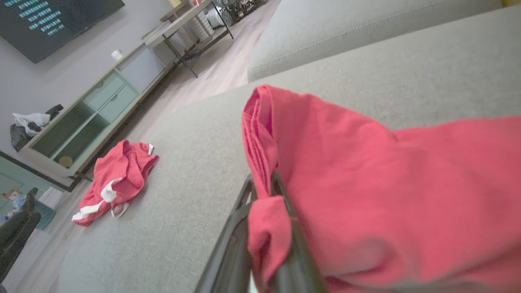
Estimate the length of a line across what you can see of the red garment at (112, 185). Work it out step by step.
Real size ≈ 15.9 cm
Edge pixels: (94, 219), (136, 143)
Size in the image = sqrt((136 - 94)^2 + (219 - 143)^2) = 87 px
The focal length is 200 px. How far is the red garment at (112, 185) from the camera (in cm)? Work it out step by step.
Distance from the camera = focal length * real size / size in the image = 200 * 15.9 / 87 = 36.6 cm
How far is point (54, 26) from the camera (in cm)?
168.1
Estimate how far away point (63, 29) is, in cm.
173.8
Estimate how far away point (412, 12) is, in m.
0.361
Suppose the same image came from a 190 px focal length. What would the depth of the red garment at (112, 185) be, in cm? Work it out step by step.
Distance from the camera = focal length * real size / size in the image = 190 * 15.9 / 87 = 34.7 cm
